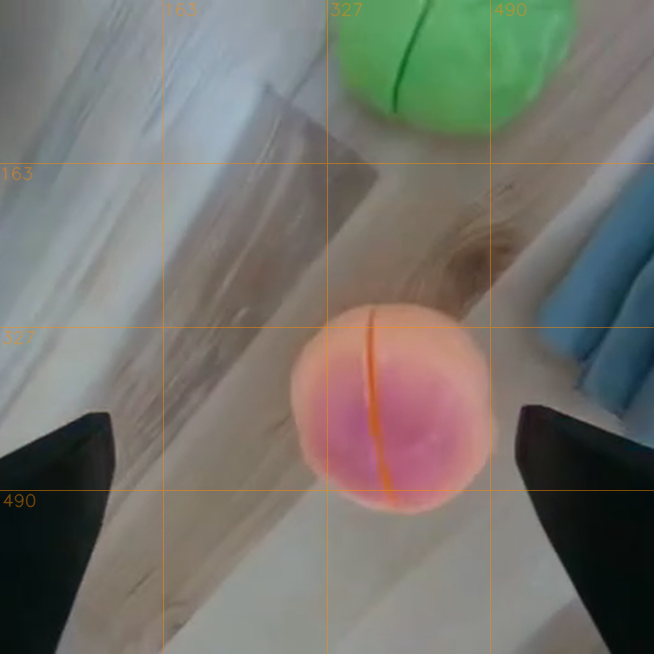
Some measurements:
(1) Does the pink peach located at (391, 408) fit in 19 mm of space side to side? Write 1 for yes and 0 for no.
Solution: 0
